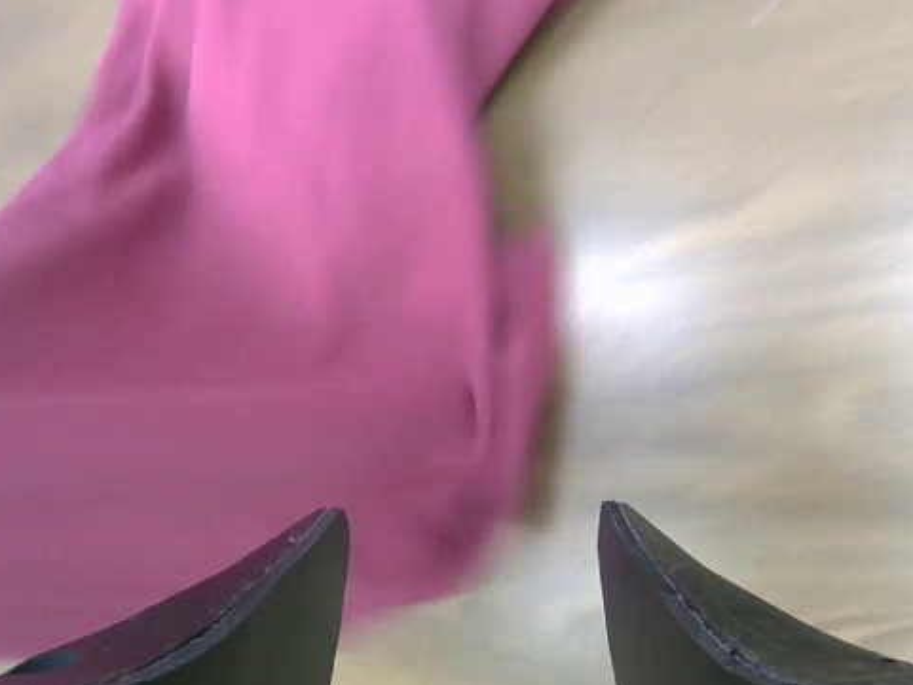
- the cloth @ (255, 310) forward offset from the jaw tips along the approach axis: 5.5 inches
